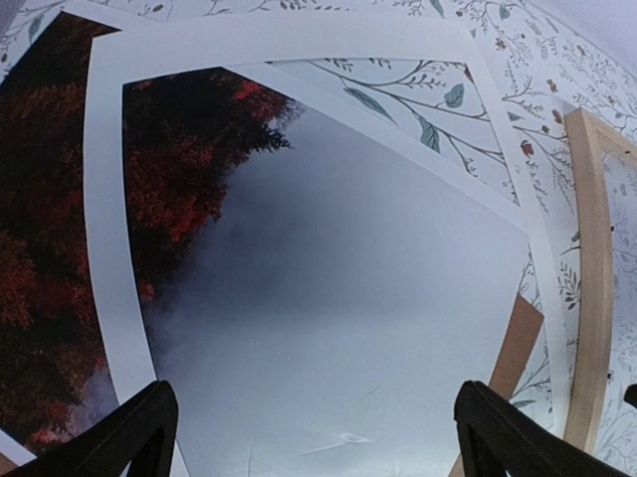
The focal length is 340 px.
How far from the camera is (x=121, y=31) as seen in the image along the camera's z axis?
0.590 ft

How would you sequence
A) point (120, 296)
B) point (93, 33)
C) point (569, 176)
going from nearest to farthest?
point (120, 296) < point (93, 33) < point (569, 176)

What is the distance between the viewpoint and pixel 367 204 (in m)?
0.191

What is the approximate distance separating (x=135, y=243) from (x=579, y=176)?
1.120 feet

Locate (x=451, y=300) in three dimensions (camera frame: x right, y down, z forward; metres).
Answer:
(0.082, 0.041, 0.192)

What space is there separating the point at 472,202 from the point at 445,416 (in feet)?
0.457

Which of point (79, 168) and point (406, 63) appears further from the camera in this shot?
point (406, 63)

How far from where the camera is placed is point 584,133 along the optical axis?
0.230m

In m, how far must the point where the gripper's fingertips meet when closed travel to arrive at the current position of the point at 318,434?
0.088

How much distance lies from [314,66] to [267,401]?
20.3 centimetres

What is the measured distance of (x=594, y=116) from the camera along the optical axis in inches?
9.27

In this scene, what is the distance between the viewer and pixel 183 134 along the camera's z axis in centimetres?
17.6

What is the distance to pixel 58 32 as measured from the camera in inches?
6.66

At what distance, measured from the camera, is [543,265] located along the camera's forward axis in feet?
0.706

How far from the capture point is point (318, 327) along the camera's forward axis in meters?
0.172

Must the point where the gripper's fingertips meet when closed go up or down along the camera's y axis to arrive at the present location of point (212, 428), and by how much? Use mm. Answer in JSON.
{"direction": "down", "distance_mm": 49}

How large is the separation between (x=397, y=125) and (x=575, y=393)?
0.847 ft

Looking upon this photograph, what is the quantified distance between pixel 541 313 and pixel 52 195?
332 mm

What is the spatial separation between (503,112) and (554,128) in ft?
0.229

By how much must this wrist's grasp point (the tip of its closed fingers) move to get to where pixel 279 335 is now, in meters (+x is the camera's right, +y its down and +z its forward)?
(-0.019, 0.000, 0.074)

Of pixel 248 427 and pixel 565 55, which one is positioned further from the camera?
pixel 565 55

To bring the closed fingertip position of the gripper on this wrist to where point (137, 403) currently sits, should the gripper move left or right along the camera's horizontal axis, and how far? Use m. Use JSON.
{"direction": "left", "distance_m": 0.048}

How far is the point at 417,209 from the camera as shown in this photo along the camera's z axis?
0.649 ft

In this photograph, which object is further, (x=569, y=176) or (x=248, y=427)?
(x=569, y=176)

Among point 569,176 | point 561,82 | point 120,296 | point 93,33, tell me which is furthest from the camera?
point 561,82

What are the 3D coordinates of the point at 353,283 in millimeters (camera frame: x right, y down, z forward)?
(21, 27, 181)

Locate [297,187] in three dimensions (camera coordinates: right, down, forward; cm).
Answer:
(-1.0, -2.6, 18.5)
